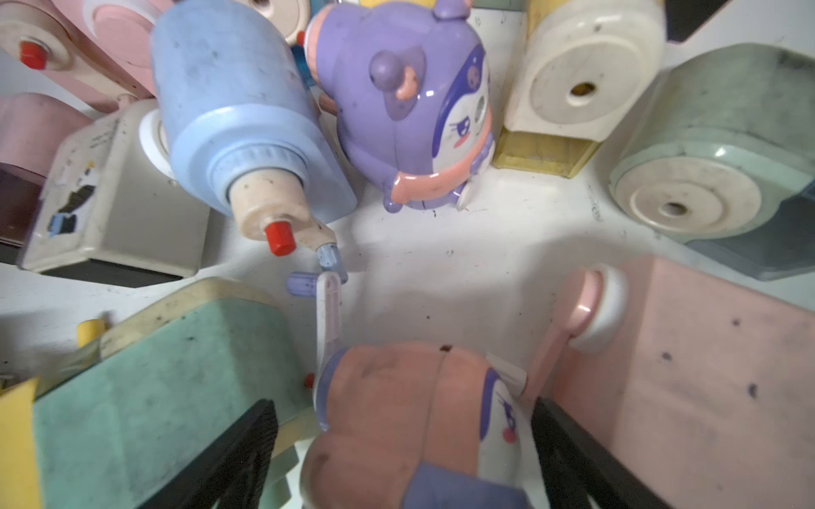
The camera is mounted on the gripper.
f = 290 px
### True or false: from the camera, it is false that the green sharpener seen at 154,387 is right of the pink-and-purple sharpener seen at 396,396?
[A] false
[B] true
[B]

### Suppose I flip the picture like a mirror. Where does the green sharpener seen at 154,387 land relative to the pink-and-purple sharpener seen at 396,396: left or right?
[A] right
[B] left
[A]

